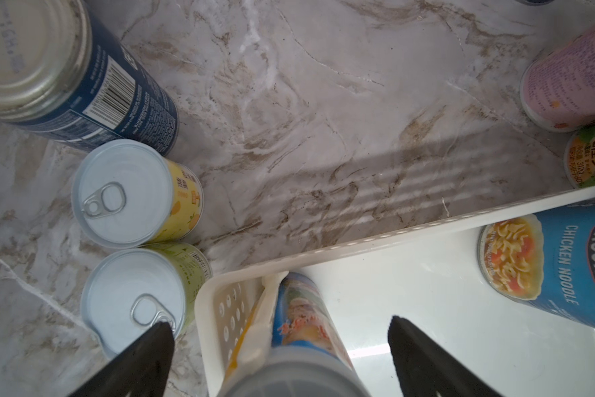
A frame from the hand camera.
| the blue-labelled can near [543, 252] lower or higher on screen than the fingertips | Higher. |
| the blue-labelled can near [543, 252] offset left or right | Right: 18.5 centimeters. |
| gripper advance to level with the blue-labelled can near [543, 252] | 6.6 centimeters. |
